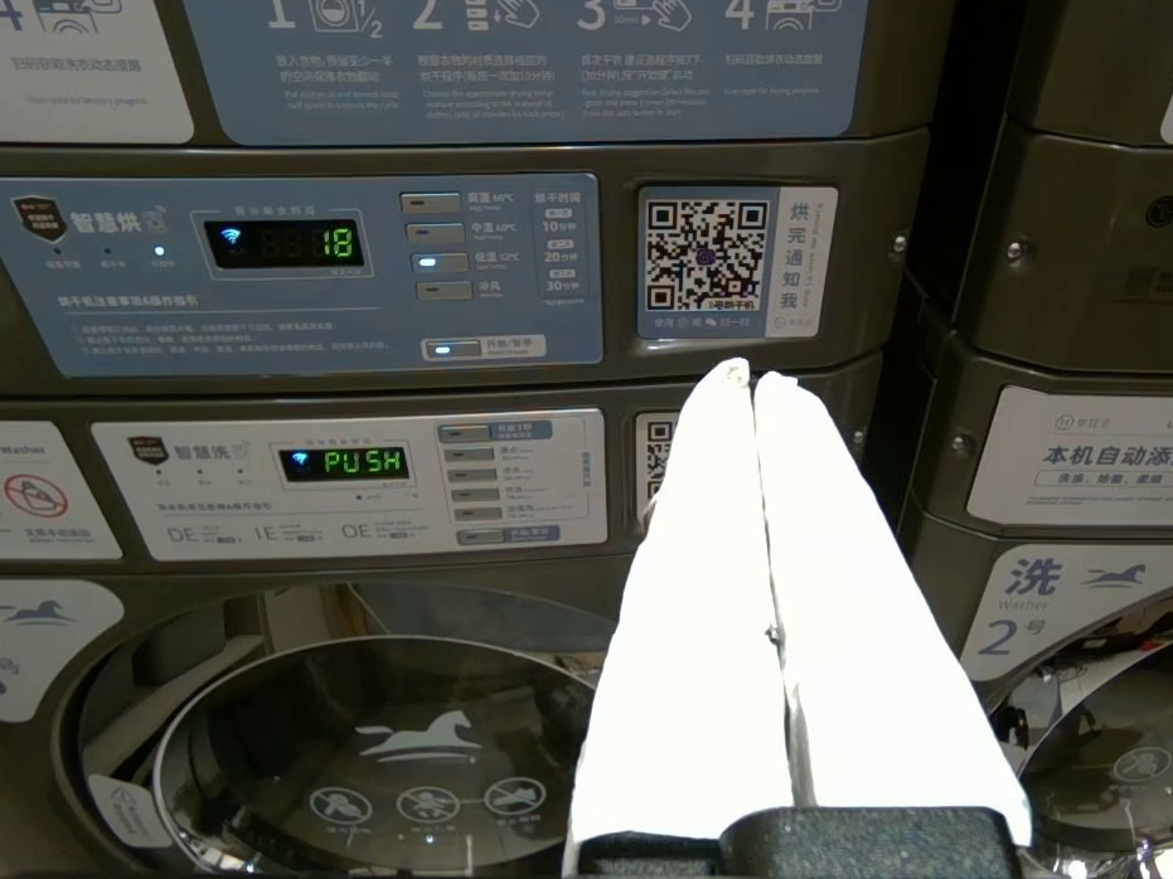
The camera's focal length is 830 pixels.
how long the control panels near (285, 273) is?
11.0 inches
